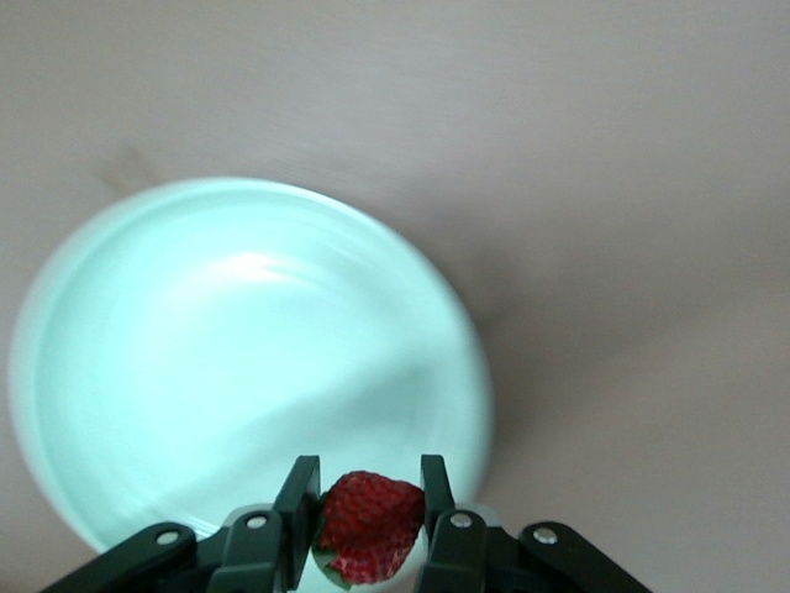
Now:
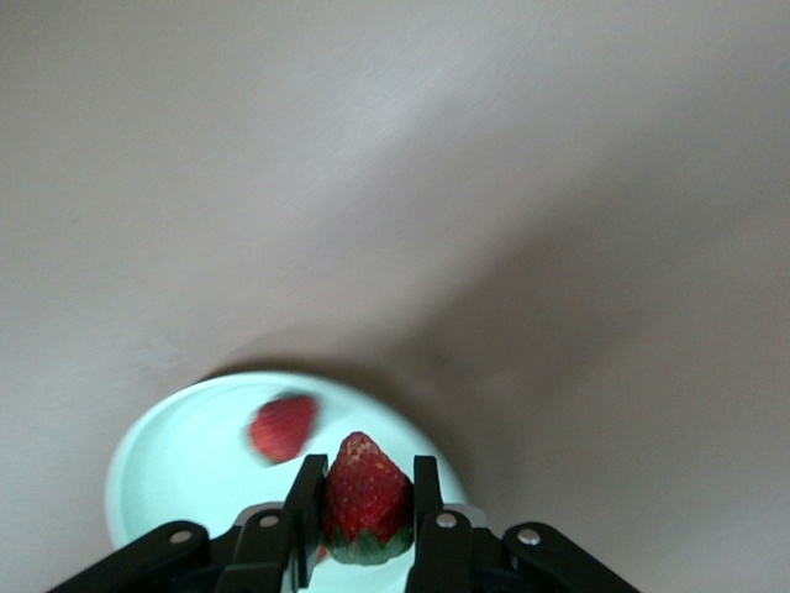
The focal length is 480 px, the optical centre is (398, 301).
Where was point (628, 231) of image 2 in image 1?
[712, 106]
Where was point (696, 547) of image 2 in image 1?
[721, 493]
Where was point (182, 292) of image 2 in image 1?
[192, 90]
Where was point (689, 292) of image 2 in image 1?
[761, 186]
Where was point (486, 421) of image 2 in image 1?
[525, 310]
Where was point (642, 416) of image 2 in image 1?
[691, 326]
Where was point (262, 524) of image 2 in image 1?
on the gripper
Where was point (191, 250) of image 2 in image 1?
[218, 38]
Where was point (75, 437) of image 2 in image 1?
out of view
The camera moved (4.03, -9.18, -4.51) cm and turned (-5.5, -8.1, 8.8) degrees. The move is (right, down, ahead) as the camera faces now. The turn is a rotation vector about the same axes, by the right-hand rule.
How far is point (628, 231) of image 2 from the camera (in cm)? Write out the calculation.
Same point in image 1: (712, 106)
Lens distortion: small
Corrected for the turn = (712, 106) rotated by (5.5, 8.1, -8.8) degrees = (796, -36)
Disparity in y = -36 - 231 = -267 px
Pixels from centre = -36 - 301 = -337 px
Depth = (focal length * move down - pixels from centre * move ahead) / disparity = (480 * (-9.18) - (-337) * (-4.51)) / (-267) = (-4406.4 - 1519.87) / (-267) = -5926.27 / (-267) = 22.2 cm
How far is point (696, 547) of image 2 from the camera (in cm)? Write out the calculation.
Same point in image 1: (721, 493)
Lens distortion: small
Corrected for the turn = (721, 493) rotated by (5.5, 8.1, -8.8) degrees = (844, 400)
Disparity in x = 844 - 696 = 148 px
Pixels from centre = 844 - 398 = 446 px
Depth = (focal length * move right - pixels from centre * move ahead) / disparity = (480 * 4.03 - 446 * (-4.51)) / 148 = (1934.4 - (-2011.46)) / 148 = 3945.86 / 148 = 26.7 cm
